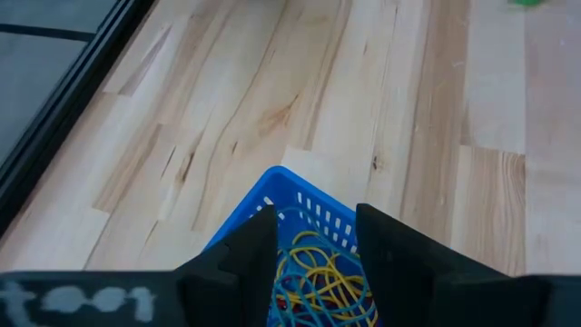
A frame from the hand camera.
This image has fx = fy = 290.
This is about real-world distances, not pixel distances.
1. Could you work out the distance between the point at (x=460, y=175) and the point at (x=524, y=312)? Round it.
0.20 metres
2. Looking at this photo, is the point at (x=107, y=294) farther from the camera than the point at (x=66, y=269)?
No
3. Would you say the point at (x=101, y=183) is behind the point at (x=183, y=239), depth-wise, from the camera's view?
Yes
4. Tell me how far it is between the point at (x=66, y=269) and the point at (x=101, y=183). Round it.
0.07 metres
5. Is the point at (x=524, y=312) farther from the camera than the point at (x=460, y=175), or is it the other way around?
The point at (x=460, y=175)
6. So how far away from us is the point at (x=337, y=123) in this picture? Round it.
0.25 metres
